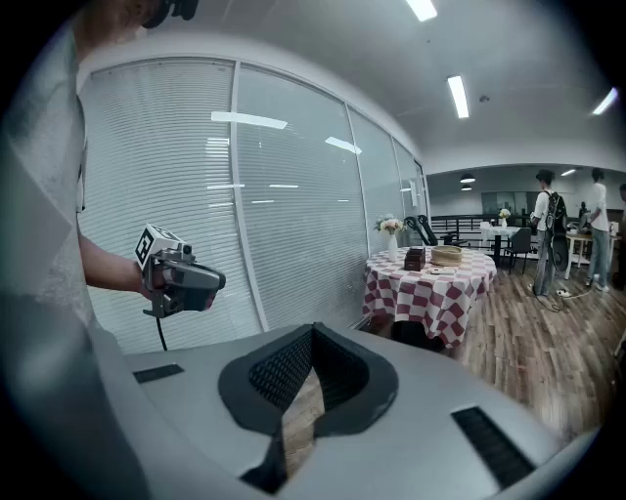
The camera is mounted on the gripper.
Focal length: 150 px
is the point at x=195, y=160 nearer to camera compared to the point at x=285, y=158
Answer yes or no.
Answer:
yes
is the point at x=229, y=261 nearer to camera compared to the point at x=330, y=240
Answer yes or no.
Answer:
yes
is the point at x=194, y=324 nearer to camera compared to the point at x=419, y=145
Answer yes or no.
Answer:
yes
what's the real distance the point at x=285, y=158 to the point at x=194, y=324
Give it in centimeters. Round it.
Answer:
110 cm
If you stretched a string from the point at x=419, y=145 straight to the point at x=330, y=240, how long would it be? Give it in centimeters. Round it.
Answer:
422 cm
